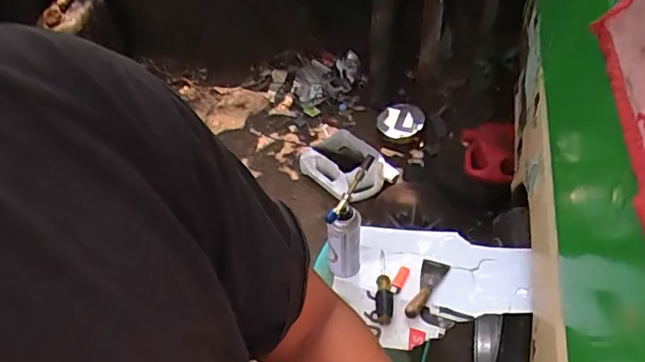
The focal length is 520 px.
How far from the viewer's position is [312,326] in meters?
0.408

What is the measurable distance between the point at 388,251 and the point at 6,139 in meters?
0.971

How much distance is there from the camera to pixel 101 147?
0.216 m

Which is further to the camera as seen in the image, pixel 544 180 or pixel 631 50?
pixel 544 180

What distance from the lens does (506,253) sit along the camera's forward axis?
3.456 feet

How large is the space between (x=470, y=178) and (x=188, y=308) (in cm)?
150.7

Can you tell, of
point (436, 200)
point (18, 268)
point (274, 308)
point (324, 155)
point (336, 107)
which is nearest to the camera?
point (18, 268)

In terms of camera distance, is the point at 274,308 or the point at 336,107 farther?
the point at 336,107

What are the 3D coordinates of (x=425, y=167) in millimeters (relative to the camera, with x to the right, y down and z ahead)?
(364, -48, 1841)

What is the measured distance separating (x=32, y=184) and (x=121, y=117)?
0.047m

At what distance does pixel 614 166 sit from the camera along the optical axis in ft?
5.392

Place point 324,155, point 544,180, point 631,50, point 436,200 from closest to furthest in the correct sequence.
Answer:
point 631,50 → point 544,180 → point 436,200 → point 324,155

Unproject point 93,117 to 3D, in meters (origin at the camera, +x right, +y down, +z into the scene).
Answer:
(-0.095, -0.026, 0.215)

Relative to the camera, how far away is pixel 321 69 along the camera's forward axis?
2196mm

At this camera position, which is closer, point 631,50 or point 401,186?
point 631,50

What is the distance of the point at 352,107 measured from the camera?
6.876 ft

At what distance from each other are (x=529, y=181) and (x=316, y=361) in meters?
0.816

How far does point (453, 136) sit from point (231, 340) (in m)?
1.592

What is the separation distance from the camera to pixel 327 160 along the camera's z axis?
1826mm

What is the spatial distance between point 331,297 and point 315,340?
0.115 feet

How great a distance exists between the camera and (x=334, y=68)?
2.210 meters

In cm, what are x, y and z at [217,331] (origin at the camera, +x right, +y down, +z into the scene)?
(-5.1, 7.3, 25.2)

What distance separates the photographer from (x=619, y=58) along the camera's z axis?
71.8 centimetres
